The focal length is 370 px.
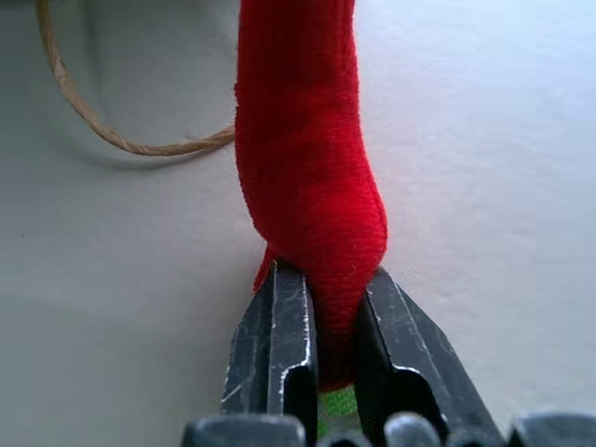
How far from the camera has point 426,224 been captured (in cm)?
12.2

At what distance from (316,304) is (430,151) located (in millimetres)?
84

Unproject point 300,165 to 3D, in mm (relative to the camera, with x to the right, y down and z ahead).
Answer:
(1, -12, 78)

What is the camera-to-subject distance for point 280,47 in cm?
7.6

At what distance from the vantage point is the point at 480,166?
12.8cm

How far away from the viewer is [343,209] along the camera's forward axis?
0.251 ft

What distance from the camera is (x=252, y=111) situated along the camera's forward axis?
8.2cm

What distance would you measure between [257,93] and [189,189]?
0.224ft

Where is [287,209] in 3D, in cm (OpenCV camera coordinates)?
(-0.1, -0.3, 7.9)

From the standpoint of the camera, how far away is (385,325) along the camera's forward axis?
65mm

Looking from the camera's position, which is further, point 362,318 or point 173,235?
point 173,235

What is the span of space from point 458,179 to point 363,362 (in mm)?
84

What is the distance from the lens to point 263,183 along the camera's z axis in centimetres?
8.2

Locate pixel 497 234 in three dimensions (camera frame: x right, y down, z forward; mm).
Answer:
(67, 4, 121)

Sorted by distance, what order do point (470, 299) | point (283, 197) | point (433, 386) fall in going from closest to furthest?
1. point (433, 386)
2. point (283, 197)
3. point (470, 299)

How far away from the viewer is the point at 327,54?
0.077m

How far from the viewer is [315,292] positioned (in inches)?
2.88

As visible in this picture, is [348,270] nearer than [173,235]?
Yes

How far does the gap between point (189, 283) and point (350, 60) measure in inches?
3.49

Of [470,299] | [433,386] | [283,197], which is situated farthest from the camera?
[470,299]

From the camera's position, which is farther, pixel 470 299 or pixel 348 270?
pixel 470 299

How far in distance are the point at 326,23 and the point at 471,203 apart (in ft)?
0.264
